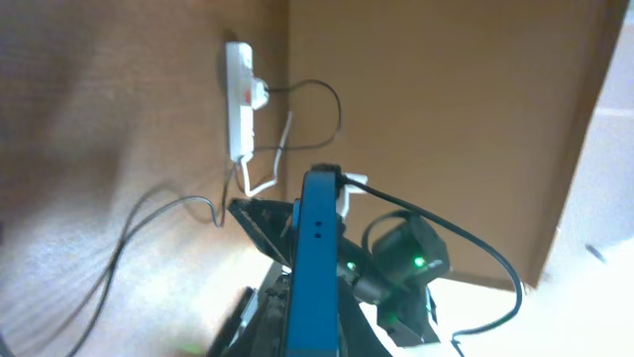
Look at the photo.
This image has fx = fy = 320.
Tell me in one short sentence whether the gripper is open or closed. I can't tell for certain whether the gripper is open or closed from this view.
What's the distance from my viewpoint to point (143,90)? 0.353 meters.
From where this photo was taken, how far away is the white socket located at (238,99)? 0.550 meters.
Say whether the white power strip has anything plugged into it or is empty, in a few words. Something plugged in
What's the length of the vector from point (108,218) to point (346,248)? 0.250 meters.
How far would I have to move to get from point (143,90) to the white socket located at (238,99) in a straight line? 0.209 meters.
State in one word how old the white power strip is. Unknown
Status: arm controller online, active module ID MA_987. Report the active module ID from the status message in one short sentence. The active module ID is MA_987.
